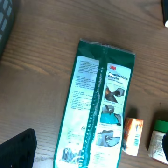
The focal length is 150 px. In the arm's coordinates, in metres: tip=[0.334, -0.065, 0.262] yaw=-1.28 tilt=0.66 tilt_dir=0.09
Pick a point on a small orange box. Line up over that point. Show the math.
Small orange box: pixel (133, 136)
Spot straight below the gripper: (81, 120)
Offset right in the picture ≈ 0.110 m
Offset up in the picture ≈ -0.032 m
Picture right, in the arm's axes = (cos(yaw), sin(yaw)) = (cos(-1.28), sin(-1.28)) = (0.287, -0.958)
Picture up, in the arm's axes = (-sin(yaw), cos(yaw)) = (0.958, 0.287)
Move = offset right × picture right + offset up × picture up = 0.110 × (0.287, -0.958) + (-0.032) × (0.958, 0.287) = (0.001, -0.115) m
Target = tip + move = (0.334, -0.065) + (0.001, -0.115) = (0.335, -0.180) m
Length of the move = √(0.001² + (-0.115)²) = 0.115 m
Lined up before the move (within 0.02 m)? 0.115 ≥ 0.02, so no
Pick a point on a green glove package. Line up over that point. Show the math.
Green glove package: pixel (97, 105)
Spot straight below the gripper: (81, 120)
Offset right in the picture ≈ 0.034 m
Offset up in the picture ≈ 0.031 m
Picture right, in the arm's axes = (cos(yaw), sin(yaw)) = (cos(-1.28), sin(-1.28)) = (0.287, -0.958)
Picture up, in the arm's axes = (-sin(yaw), cos(yaw)) = (0.958, 0.287)
Move = offset right × picture right + offset up × picture up = 0.034 × (0.287, -0.958) + 0.031 × (0.958, 0.287) = (0.039, -0.024) m
Target = tip + move = (0.334, -0.065) + (0.039, -0.024) = (0.373, -0.089) m
Length of the move = √(0.039² + (-0.024)²) = 0.046 m
Lined up before the move (within 0.02 m)? 0.046 ≥ 0.02, so no
